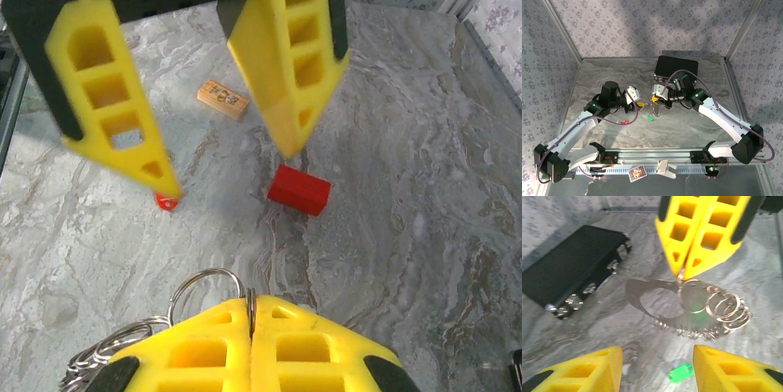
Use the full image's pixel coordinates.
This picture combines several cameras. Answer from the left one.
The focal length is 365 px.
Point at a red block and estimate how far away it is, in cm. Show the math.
Location: (298, 188)
Edge pixels: (272, 180), (326, 201)
Size in the image = sqrt((326 - 272)^2 + (201 - 180)^2) = 58 px
True size: about 6.1 cm
Depth = focal length * true size / size in the image = 365 * 6.1 / 58 = 38.4 cm
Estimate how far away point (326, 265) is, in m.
0.374
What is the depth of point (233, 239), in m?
0.369
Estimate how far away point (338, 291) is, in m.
0.361
